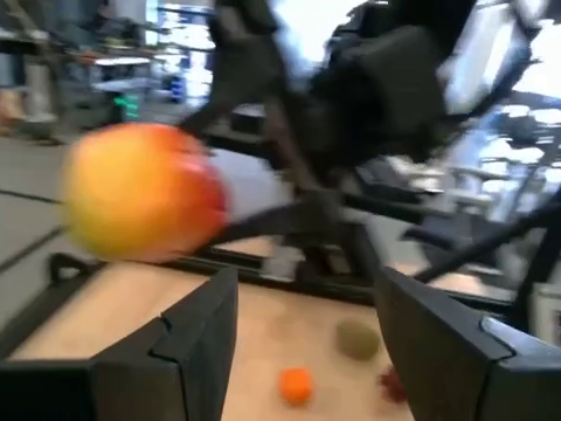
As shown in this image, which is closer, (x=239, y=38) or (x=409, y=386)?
(x=409, y=386)

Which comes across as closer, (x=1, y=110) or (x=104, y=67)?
(x=1, y=110)

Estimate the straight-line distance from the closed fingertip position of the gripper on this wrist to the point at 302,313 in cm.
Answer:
53.6

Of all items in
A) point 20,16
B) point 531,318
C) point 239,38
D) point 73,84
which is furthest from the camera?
point 73,84

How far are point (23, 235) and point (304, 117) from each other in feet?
8.62

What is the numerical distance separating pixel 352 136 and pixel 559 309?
0.73m

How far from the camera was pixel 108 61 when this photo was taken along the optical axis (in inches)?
180.34

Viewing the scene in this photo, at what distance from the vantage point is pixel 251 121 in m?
1.12

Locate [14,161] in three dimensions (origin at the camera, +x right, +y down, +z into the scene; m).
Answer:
(-2.403, -0.439, 3.322)

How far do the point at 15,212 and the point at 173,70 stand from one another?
3322 mm

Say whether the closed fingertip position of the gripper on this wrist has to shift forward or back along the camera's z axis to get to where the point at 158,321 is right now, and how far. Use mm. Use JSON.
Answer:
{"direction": "back", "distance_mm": 37}

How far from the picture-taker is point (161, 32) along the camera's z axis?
5.02 meters

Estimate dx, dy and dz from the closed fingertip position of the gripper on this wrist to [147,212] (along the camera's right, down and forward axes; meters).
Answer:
(-0.053, -0.020, 0.019)

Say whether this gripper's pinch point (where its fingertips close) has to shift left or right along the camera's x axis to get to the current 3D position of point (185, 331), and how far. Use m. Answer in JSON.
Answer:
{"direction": "left", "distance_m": 0.024}

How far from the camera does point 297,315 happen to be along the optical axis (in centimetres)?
61.9

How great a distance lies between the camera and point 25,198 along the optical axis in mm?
2741

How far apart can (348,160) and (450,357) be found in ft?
0.52

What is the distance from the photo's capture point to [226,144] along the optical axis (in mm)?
1136

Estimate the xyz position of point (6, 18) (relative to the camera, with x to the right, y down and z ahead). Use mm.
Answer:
(-2716, -1905, 3647)

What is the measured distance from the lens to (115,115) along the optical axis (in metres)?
4.71

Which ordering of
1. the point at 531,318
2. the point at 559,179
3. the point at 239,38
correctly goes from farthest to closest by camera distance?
the point at 531,318 → the point at 559,179 → the point at 239,38

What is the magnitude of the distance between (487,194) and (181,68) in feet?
15.54

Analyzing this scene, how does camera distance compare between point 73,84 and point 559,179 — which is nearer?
point 559,179

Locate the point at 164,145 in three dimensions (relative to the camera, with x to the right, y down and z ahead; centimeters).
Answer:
(-4.3, -2.4, 13.8)

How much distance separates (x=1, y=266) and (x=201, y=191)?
236.9cm

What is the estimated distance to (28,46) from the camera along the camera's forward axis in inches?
149.54

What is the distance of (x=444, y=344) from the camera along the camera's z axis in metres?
0.07
